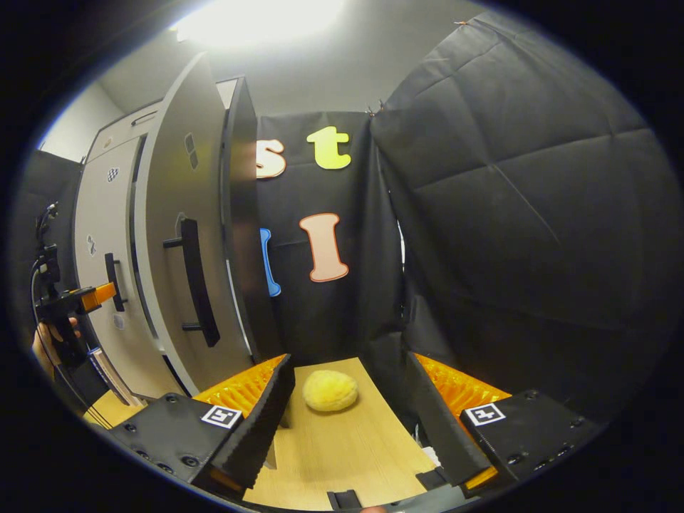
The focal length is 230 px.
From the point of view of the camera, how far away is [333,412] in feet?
1.854

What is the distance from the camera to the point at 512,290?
43.0 cm

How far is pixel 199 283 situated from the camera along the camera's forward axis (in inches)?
7.87

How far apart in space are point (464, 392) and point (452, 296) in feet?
2.214

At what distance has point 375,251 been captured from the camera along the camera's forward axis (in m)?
1.021

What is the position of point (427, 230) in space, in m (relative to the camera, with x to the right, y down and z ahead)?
(0.294, -0.104, 0.753)

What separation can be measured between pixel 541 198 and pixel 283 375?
527 millimetres

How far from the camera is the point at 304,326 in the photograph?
1012 mm

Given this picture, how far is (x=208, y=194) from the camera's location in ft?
1.072

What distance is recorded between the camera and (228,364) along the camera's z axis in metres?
0.289

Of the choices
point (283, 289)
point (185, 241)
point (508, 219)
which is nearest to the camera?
point (185, 241)

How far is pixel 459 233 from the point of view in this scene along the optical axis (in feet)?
1.913

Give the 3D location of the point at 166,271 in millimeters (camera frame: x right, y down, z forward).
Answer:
(-177, 16, 181)

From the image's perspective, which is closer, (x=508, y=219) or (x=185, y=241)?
(x=185, y=241)

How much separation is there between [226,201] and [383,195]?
755mm

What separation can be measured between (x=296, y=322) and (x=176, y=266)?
2.846 ft

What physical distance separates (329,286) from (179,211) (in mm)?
850

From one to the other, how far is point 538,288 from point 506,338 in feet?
0.634

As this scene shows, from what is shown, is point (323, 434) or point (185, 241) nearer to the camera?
point (185, 241)

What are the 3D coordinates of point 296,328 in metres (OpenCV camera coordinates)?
(-0.215, 0.379, 1.004)

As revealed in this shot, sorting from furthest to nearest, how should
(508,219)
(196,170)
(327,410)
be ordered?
(327,410) → (508,219) → (196,170)

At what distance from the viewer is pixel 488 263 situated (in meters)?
0.498

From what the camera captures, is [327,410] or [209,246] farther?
[327,410]
